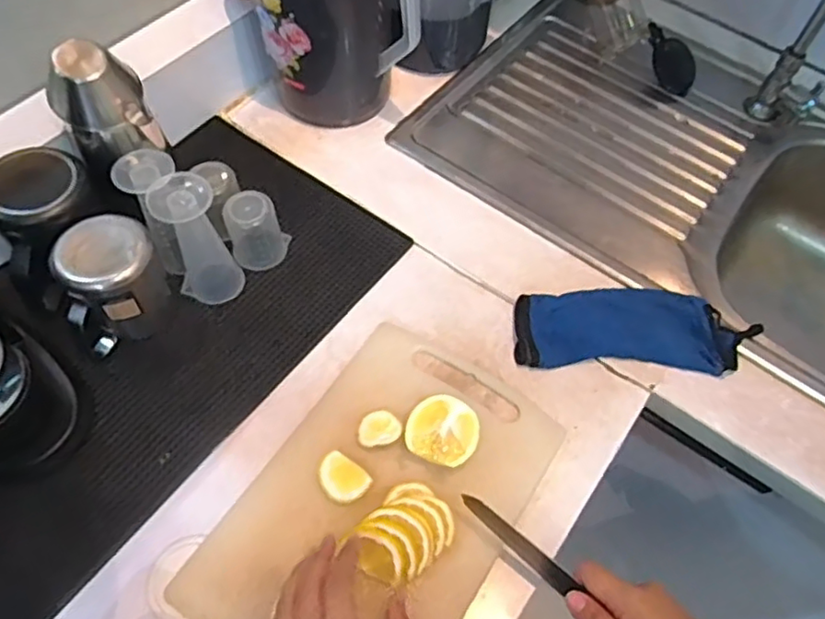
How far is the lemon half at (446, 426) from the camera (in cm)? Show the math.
Endpoints: (404, 430), (480, 430)
True size ≈ 6.8 cm
Apparent size = 480 − 404 = 76 px
Focal length ≈ 640 px
Distance = focal length × true size / apparent size = 640 × 6.8 / 76 = 57.3 cm
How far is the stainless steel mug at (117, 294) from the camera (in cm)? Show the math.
Endpoints: (87, 217), (140, 339)
True size ≈ 12.0 cm
Apparent size = √((140 − 87)² + (339 − 217)²) = 133 px
Distance = focal length × true size / apparent size = 640 × 12.0 / 133 = 57.7 cm
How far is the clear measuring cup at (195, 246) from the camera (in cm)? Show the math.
Endpoints: (169, 175), (222, 304)
True size ≈ 13.1 cm
Apparent size = √((222 − 169)² + (304 − 175)²) = 139 px
Distance = focal length × true size / apparent size = 640 × 13.1 / 139 = 60.3 cm
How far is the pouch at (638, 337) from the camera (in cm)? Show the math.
Endpoints: (513, 319), (763, 330)
True size ≈ 25.3 cm
Apparent size = √((763 − 513)² + (330 − 319)²) = 250 px
Distance = focal length × true size / apparent size = 640 × 25.3 / 250 = 64.8 cm
